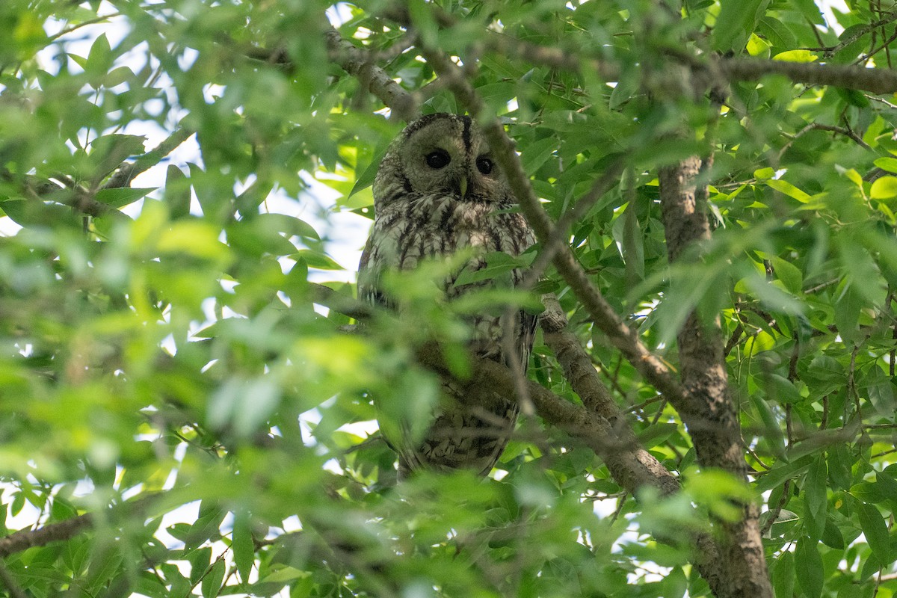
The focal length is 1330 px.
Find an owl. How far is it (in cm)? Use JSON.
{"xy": [441, 224], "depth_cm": 140.4}
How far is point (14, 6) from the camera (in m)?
0.865
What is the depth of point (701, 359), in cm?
102.3
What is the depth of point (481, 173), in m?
1.479
